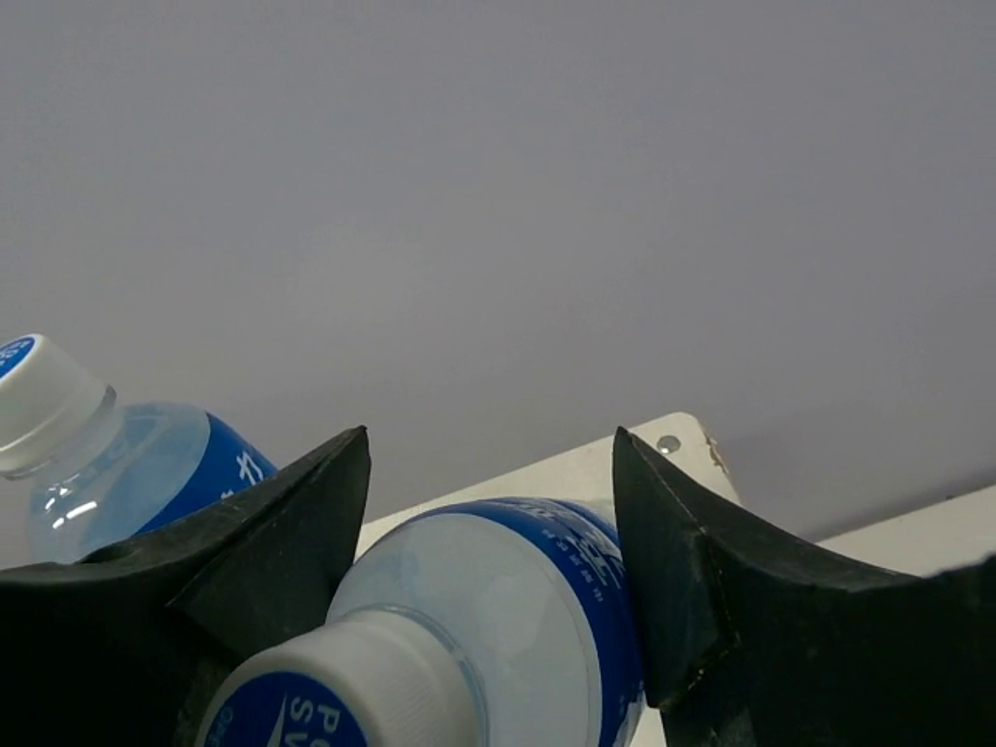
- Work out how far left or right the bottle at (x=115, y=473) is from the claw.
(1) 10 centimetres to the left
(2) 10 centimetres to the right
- (1)
